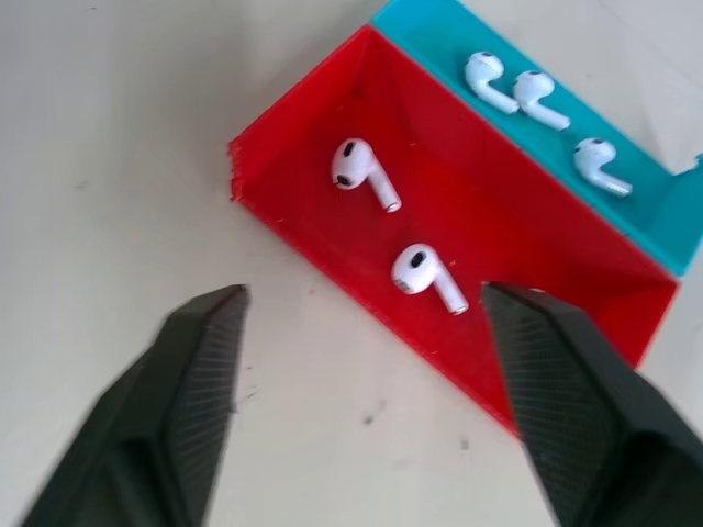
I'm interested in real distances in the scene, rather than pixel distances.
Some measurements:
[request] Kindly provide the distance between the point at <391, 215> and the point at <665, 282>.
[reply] ~11.4 centimetres
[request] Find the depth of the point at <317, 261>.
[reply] ~17.8 centimetres
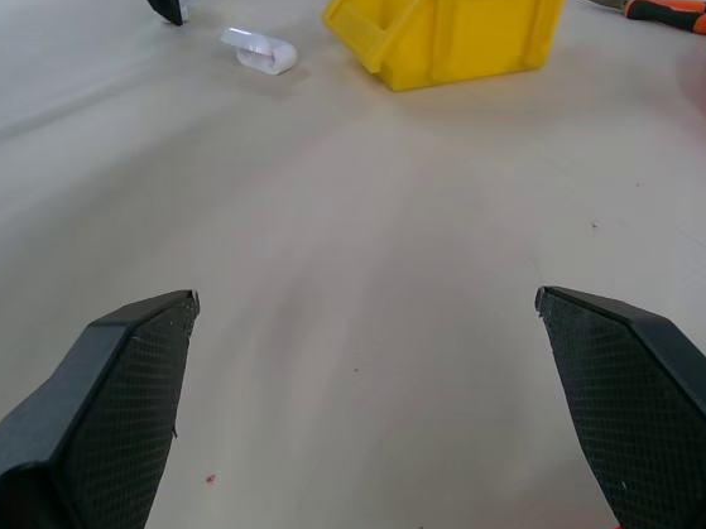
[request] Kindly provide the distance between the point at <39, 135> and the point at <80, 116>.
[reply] ~3.3 centimetres
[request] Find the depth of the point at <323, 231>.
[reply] ~27.3 centimetres
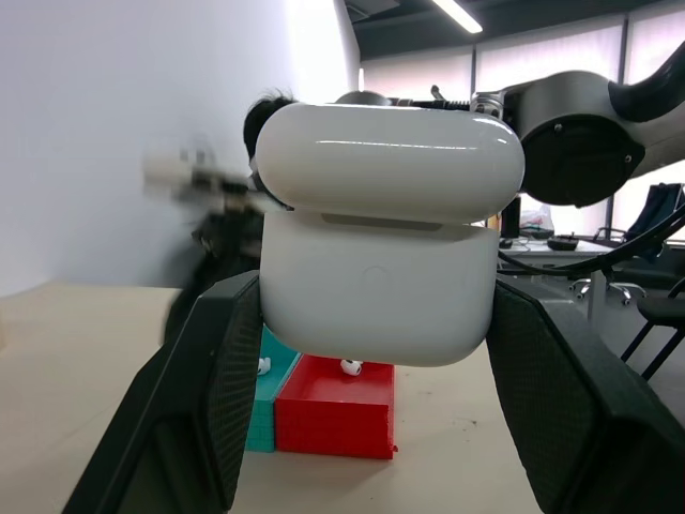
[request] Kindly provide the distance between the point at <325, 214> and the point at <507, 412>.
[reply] ~5.5 centimetres
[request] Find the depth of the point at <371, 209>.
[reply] ~8.3 centimetres
